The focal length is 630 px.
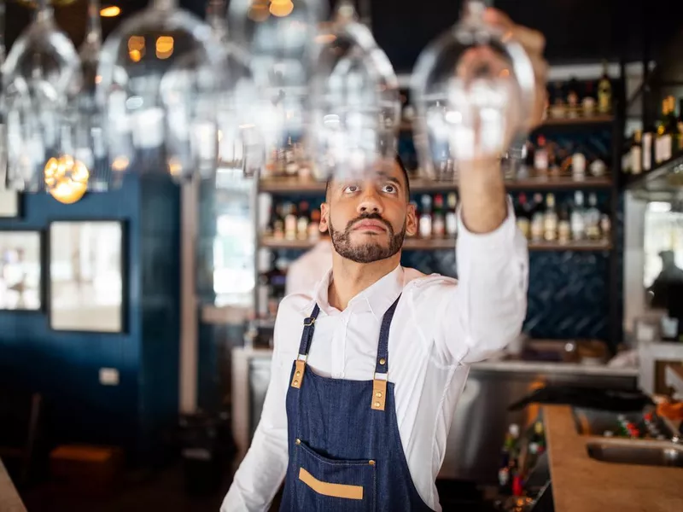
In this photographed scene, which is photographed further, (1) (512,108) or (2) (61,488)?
(2) (61,488)

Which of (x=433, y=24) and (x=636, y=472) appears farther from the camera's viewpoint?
(x=433, y=24)

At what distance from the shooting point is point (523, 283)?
110 centimetres

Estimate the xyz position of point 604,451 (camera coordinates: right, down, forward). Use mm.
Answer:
(958, 715, 2289)

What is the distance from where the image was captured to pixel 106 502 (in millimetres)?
4234

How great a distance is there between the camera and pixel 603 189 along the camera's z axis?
475 centimetres

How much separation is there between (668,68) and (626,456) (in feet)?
7.58

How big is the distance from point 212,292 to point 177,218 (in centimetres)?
74

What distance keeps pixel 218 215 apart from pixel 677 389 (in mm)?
4014

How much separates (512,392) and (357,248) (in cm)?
298

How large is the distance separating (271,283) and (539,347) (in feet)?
7.20

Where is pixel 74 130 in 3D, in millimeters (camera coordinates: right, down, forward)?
(-558, -263, 1312)

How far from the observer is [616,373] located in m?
4.00

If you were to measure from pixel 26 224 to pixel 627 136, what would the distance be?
474 centimetres

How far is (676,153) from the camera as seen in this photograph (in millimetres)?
2852

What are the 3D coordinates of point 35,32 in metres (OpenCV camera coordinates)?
(-0.58, -0.43, 1.19)

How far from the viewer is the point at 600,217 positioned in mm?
4660

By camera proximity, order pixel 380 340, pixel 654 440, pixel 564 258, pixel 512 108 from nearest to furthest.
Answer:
pixel 512 108 → pixel 380 340 → pixel 654 440 → pixel 564 258

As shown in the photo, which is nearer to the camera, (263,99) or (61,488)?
(263,99)

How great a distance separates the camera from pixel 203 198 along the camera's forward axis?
570cm

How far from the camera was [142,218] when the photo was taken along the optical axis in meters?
4.91

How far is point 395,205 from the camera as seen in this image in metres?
1.52

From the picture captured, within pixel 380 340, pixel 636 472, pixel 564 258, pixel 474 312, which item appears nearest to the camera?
pixel 474 312
